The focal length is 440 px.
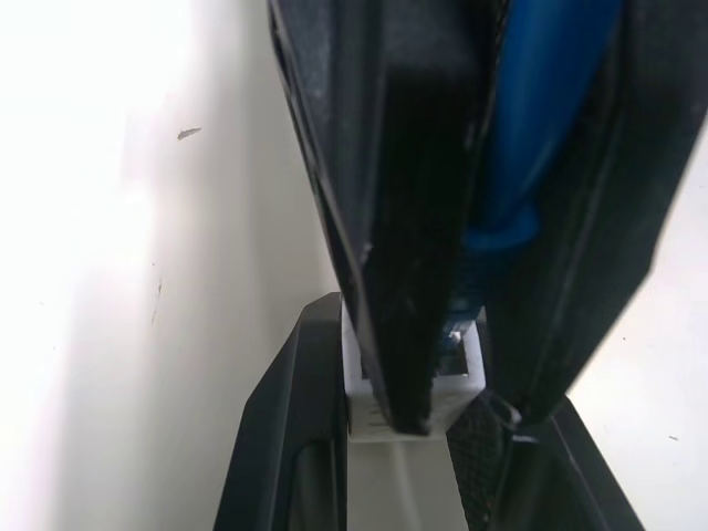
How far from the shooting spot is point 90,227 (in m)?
0.11

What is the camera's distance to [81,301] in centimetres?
10.4

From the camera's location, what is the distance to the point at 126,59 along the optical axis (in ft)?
0.44

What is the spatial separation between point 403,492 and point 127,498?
56 mm

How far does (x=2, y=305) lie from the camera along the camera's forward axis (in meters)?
0.10

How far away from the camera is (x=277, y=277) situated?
106mm

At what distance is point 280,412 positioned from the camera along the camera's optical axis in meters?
0.06

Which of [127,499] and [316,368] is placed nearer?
[316,368]

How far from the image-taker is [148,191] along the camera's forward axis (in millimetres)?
116

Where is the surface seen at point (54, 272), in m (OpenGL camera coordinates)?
(-0.074, -0.001, -0.107)

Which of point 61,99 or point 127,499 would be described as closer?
point 127,499

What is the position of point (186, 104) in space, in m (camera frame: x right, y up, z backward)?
(-0.049, 0.048, -0.127)

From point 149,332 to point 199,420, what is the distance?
2.4cm

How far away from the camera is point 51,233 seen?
0.365ft

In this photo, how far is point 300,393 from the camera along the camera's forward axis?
0.06 meters

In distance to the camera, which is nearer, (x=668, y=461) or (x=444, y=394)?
(x=444, y=394)

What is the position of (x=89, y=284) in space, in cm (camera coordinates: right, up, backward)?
(-6.5, -0.4, -10.6)

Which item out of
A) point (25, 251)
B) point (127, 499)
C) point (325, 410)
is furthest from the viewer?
point (25, 251)

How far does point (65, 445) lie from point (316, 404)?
0.221 ft

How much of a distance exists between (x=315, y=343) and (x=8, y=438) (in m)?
0.08

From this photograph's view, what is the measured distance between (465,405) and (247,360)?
5.1cm

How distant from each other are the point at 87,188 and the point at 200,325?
52 millimetres

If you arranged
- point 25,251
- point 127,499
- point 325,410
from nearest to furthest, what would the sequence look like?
point 325,410, point 127,499, point 25,251
